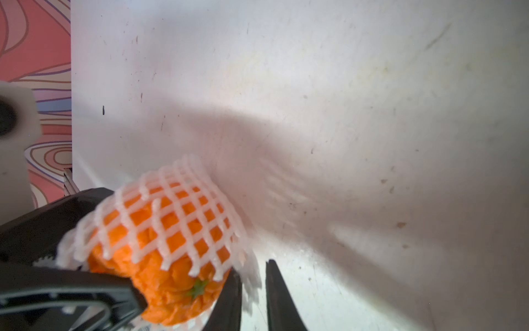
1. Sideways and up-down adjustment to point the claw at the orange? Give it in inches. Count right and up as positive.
[-1.4, -0.1]
